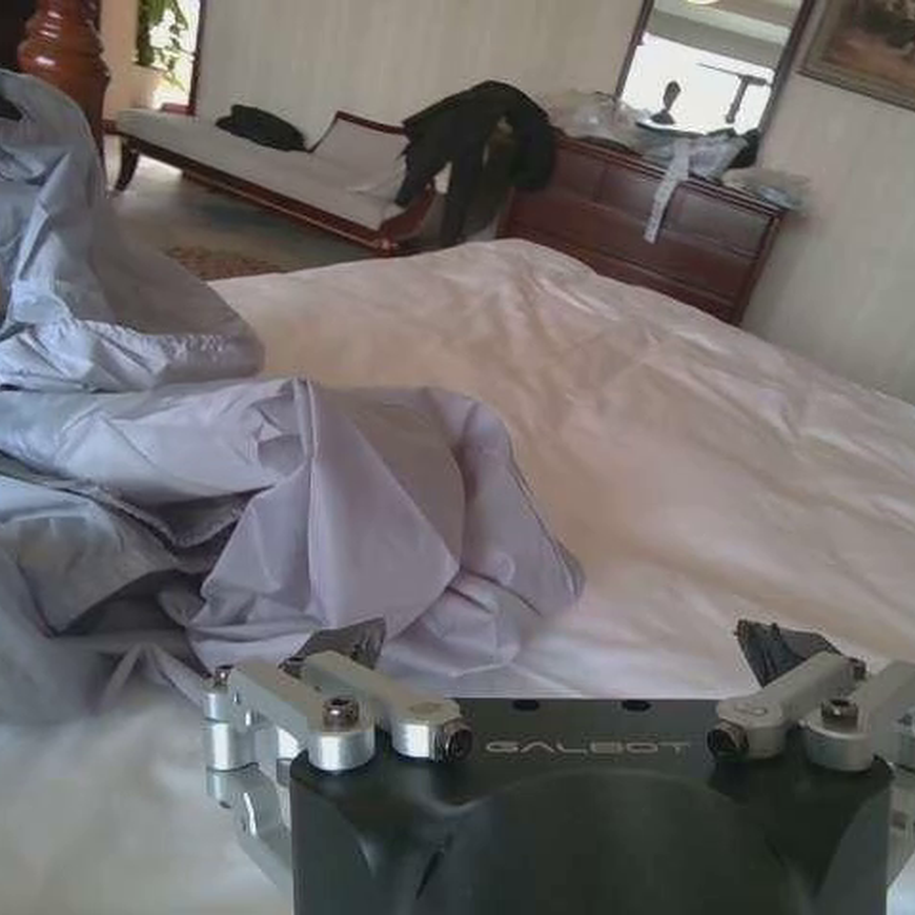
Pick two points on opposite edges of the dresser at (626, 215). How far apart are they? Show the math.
True size ≈ 97.4 cm
Edge pixels: (549, 186), (761, 267)
Size in pixels = √((761 − 549)² + (267 − 186)²) = 227 px
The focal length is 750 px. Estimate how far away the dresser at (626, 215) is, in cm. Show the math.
Distance from the camera = focal length × true size ÷ size in pixels = 750 × 97.4 ÷ 227 = 321.8 cm
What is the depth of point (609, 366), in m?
1.124
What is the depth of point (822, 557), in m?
0.738
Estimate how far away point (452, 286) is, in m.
1.297
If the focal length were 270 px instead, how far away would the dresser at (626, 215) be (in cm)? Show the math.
Distance from the camera = focal length × true size ÷ size in pixels = 270 × 97.4 ÷ 227 = 115.9 cm
